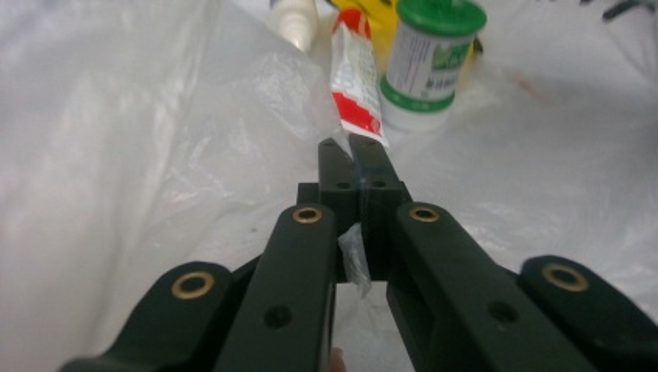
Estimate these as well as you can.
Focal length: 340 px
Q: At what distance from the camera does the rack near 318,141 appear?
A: not in this picture
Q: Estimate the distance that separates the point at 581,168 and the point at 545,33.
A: 6.4 in
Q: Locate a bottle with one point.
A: 425,62
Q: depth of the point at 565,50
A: 10.1 in
